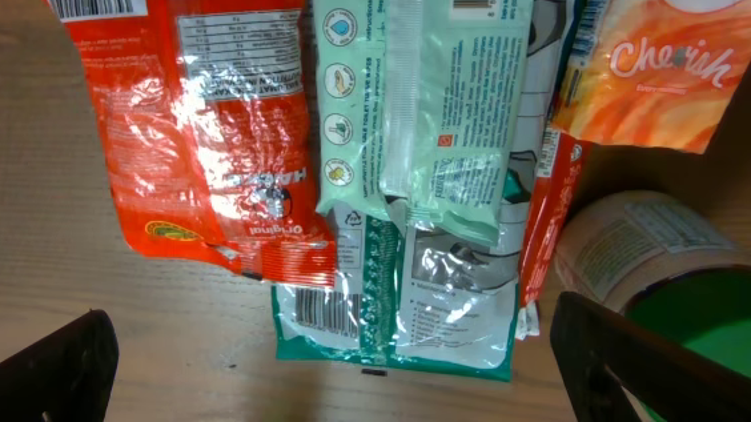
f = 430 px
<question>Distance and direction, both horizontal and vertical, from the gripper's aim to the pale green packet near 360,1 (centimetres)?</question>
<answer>1 centimetre right / 7 centimetres up</answer>
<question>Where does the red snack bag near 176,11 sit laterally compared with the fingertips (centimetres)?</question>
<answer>5 centimetres left</answer>
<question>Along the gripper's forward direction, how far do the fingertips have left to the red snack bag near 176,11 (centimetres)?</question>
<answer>9 centimetres</answer>
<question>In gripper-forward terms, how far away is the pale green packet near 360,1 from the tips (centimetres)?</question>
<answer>9 centimetres</answer>
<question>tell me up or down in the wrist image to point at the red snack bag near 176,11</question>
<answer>up</answer>
